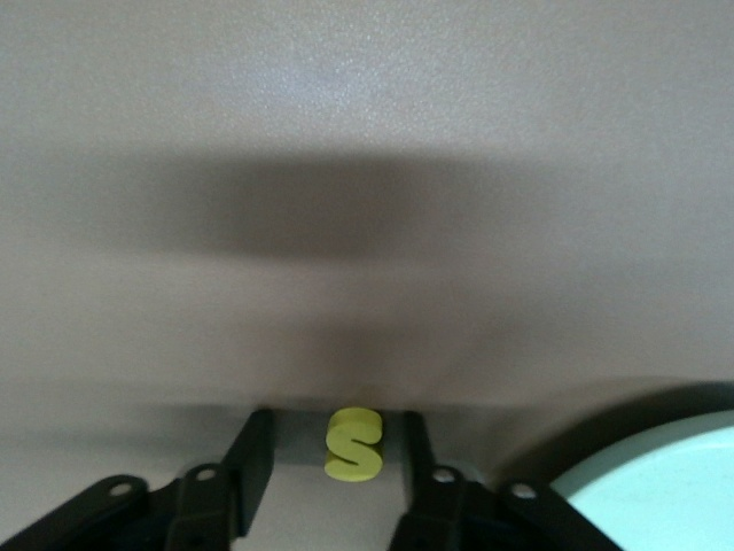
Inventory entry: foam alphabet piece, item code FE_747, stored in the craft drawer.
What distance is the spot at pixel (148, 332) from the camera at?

14.6 centimeters

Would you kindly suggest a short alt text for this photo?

Robot gripper near a small yellow letter

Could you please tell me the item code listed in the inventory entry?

The item code listed is FE_747.

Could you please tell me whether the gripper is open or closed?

It looks open

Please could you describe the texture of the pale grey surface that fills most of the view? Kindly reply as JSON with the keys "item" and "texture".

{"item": "pale grey surface", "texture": "fine, speckled grain"}

